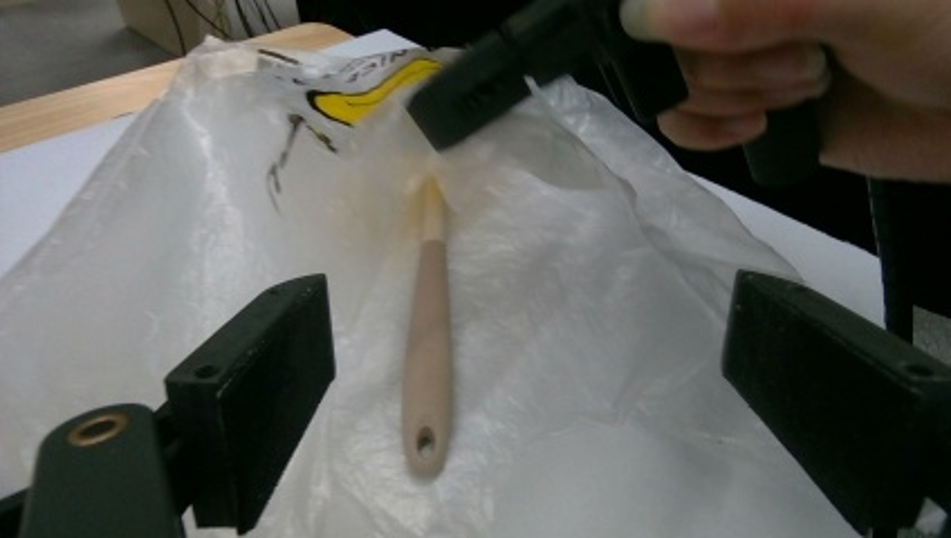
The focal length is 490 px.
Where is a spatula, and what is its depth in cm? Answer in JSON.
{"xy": [429, 337], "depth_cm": 24.6}
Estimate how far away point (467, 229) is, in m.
0.31
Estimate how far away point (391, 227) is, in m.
0.30
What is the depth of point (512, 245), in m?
0.31
